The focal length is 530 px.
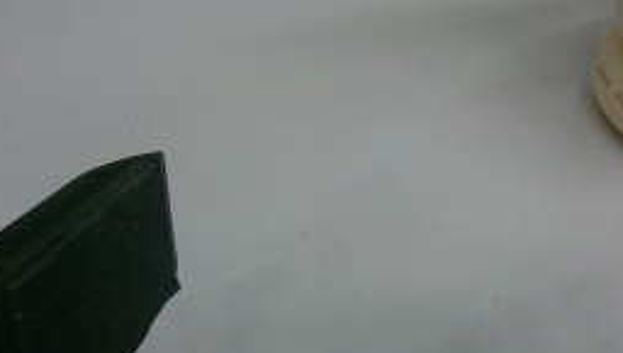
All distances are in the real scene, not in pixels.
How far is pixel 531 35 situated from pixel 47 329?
0.262 meters

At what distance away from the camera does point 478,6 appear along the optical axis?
0.286m

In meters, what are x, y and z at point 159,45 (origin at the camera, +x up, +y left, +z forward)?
(0.067, 0.076, 0.276)

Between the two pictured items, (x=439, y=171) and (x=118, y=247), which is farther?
(x=439, y=171)

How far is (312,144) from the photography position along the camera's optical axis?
0.704ft

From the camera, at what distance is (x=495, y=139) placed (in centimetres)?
20.9

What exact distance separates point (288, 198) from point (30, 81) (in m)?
0.146

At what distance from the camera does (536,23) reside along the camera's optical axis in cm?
27.0

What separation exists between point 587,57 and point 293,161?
0.519ft

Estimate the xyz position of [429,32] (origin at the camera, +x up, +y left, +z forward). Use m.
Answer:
(0.076, -0.062, 0.269)

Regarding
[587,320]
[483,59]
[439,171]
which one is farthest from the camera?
[483,59]

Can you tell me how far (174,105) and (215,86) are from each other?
21mm

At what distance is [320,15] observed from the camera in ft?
0.943

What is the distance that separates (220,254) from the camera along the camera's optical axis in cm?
18.1

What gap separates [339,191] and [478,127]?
0.067 meters

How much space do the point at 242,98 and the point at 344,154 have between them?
59mm

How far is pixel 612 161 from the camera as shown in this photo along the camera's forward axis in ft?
0.639

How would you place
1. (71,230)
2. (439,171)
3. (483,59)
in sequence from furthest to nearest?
(483,59), (439,171), (71,230)

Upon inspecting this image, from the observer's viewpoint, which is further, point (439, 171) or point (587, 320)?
point (439, 171)

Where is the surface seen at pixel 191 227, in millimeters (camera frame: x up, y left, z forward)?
(-17, 41, 190)

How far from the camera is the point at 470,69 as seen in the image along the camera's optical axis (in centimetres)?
24.4

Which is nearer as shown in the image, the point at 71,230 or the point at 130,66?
the point at 71,230

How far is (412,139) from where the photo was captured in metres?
0.212
